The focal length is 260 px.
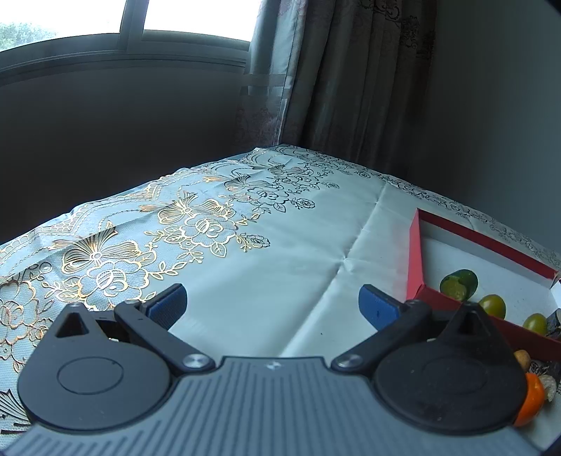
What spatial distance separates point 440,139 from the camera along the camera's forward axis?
1036mm

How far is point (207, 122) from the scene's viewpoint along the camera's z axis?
740 millimetres

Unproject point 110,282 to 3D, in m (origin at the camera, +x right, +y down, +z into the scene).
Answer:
(-0.129, 0.047, 0.172)

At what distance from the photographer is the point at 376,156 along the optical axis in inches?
37.05

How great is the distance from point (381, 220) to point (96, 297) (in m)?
0.355

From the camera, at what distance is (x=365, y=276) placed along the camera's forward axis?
0.236 m

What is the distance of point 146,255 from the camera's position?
0.693 feet

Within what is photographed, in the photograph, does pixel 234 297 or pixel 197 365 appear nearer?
pixel 197 365

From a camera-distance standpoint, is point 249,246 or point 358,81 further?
point 358,81

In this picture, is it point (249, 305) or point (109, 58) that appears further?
point (109, 58)

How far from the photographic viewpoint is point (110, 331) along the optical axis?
8.3cm

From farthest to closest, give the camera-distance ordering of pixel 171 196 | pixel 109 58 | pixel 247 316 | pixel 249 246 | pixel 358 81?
pixel 358 81 > pixel 109 58 > pixel 171 196 > pixel 249 246 > pixel 247 316

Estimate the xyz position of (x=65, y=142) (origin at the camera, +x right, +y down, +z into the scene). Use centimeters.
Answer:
(-56.6, -21.7, 51.4)

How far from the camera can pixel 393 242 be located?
30.3cm

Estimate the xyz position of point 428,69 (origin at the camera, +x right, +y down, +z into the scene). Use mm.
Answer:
(766, -755, 964)

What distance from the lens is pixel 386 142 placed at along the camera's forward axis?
1.075 m

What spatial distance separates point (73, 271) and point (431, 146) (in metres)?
1.380

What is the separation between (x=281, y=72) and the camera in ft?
2.069

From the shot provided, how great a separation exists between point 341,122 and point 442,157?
26.15 inches

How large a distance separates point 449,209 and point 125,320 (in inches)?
22.89

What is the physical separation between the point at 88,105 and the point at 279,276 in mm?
684

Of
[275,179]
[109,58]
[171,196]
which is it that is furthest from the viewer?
[109,58]

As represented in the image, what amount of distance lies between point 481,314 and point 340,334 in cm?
11.4
